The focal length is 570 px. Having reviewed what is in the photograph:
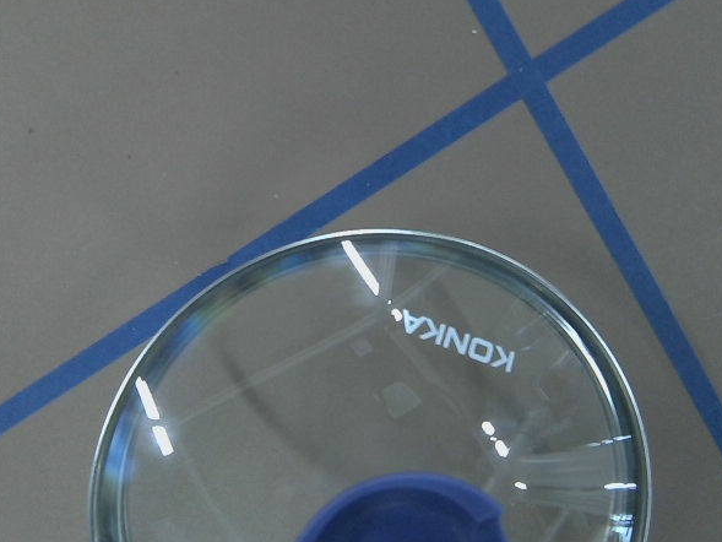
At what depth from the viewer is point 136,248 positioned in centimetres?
22.2

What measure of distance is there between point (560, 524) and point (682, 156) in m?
0.149

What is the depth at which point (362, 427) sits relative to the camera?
22.7 centimetres

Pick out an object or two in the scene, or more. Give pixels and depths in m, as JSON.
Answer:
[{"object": "lid", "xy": [376, 377], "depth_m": 0.225}]

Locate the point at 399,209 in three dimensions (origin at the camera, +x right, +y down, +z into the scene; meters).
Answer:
(0.015, -0.024, 0.222)

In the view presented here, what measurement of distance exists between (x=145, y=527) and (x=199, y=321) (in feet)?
0.267

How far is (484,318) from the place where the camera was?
215mm

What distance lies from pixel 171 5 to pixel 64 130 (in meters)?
0.061

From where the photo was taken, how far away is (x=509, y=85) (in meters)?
0.217

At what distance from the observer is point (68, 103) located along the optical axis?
0.213m

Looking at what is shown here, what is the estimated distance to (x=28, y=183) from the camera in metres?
0.217

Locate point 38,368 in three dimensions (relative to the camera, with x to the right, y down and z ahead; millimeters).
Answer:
(-129, 39, 227)

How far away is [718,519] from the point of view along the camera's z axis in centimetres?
23.9

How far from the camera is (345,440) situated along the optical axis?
0.228 meters

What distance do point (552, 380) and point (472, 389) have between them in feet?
0.098
